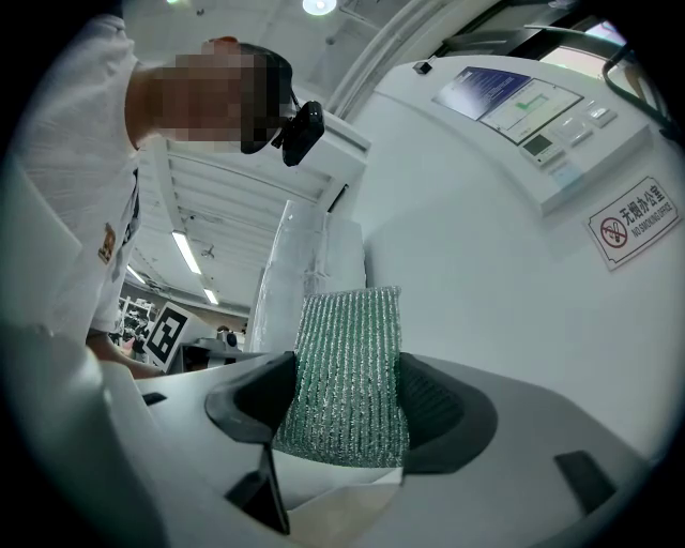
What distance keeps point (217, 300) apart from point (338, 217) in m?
4.826

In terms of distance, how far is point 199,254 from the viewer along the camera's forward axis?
2.191 m

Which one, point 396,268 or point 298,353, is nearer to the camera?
point 298,353

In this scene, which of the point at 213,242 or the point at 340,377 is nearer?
the point at 340,377

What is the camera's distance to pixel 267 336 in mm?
360

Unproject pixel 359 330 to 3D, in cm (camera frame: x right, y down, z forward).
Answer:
(0.9, 3.7, 10.1)

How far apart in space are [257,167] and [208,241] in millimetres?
1535

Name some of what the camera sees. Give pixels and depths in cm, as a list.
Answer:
- scrubber (348, 375): 8.4 cm

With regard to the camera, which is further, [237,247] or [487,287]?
[237,247]

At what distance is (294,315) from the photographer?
0.418m

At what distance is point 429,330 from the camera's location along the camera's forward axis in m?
0.401

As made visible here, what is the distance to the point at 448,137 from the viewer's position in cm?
46.7

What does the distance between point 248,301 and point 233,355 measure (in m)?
4.691

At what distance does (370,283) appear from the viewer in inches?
26.95

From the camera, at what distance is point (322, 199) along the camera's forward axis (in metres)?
1.535

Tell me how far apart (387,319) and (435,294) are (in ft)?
1.289

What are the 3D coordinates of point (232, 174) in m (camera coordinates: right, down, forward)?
(-1.130, -0.998, 1.289)

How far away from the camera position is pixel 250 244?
7.078 ft
